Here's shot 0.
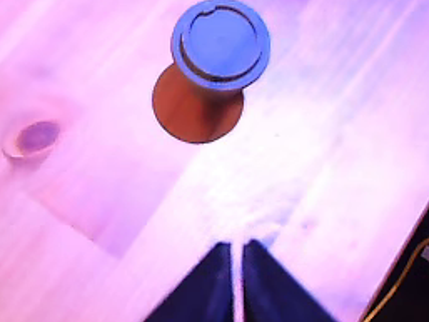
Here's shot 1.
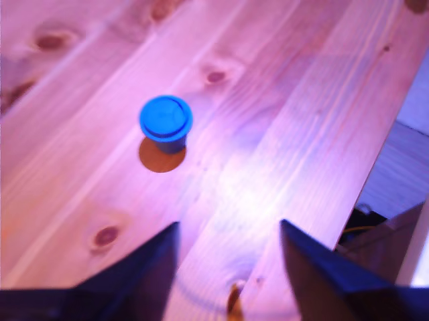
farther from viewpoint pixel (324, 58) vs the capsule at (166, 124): Pixel (324, 58)
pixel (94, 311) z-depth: 6 cm
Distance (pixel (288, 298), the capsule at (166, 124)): 14 cm
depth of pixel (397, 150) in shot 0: 31 cm
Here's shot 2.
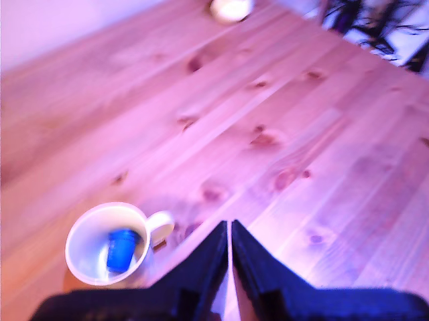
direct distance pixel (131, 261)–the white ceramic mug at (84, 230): 8 cm
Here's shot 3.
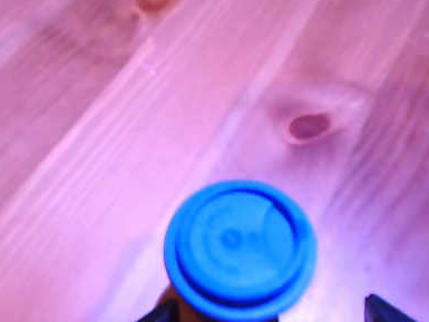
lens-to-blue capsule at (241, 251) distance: 11 cm
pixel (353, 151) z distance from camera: 18 cm
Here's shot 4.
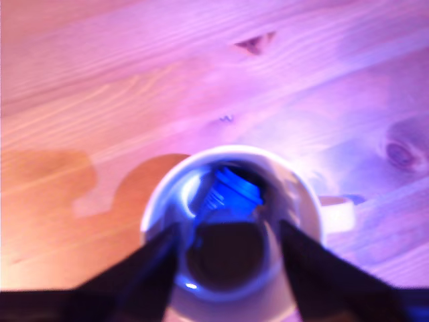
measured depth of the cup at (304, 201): 14 cm
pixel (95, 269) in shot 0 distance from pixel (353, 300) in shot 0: 10 cm
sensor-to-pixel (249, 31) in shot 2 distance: 65 cm
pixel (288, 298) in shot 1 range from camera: 21 cm
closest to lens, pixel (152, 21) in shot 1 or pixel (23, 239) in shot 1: Pixel (23, 239) in shot 1
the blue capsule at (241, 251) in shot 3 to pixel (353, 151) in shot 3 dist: 9 cm
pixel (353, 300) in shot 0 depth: 29 cm
